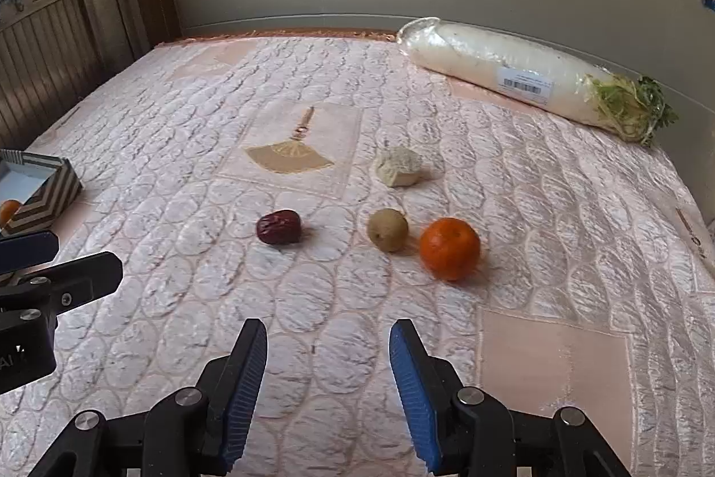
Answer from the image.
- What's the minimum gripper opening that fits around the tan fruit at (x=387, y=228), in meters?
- 0.024 m
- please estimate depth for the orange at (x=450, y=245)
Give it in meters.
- 0.173 m
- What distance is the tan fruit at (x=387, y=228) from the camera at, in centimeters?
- 19.3 cm
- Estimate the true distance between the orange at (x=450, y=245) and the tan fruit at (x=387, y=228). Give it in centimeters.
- 3.7 cm
